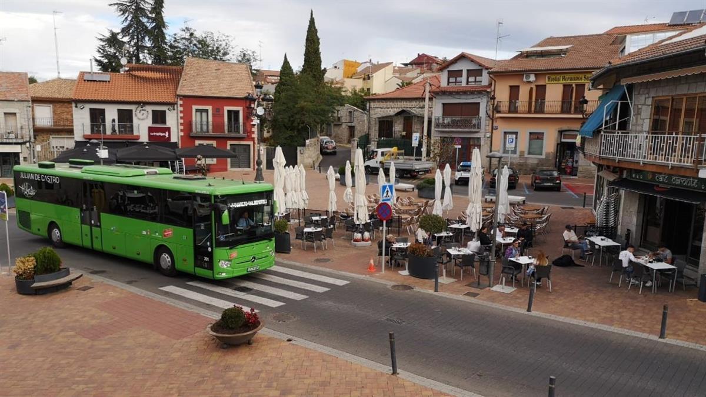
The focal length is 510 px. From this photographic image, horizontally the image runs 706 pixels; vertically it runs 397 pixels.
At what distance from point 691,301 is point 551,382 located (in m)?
8.22

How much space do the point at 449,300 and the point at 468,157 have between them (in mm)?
34552

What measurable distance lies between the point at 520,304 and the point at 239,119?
34.8 m

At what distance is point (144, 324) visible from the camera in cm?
1106

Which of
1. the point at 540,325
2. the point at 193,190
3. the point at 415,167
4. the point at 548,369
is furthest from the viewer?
the point at 415,167

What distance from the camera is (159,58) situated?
2229 inches

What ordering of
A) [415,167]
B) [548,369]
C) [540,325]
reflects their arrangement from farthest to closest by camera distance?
1. [415,167]
2. [540,325]
3. [548,369]

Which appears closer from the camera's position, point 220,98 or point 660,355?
point 660,355

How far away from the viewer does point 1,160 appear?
39.9m

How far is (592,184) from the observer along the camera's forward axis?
124 ft

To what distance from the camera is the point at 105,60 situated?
55.8 metres

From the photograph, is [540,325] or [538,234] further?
[538,234]

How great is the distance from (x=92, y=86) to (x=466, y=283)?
37738 mm

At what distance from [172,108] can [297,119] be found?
12202 millimetres

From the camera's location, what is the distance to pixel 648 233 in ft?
55.6

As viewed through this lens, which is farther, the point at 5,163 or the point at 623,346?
the point at 5,163

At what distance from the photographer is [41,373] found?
29.0 ft

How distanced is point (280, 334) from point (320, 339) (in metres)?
0.87

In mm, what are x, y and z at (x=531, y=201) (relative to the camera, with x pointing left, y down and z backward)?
(-10207, 168, -29266)

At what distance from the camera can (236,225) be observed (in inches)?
529

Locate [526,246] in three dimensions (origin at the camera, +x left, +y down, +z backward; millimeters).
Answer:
(-6086, 1674, -17984)

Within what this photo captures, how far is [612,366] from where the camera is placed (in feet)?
30.5

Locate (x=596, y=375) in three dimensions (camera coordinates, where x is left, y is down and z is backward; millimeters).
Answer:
(-4253, 3089, -8930)
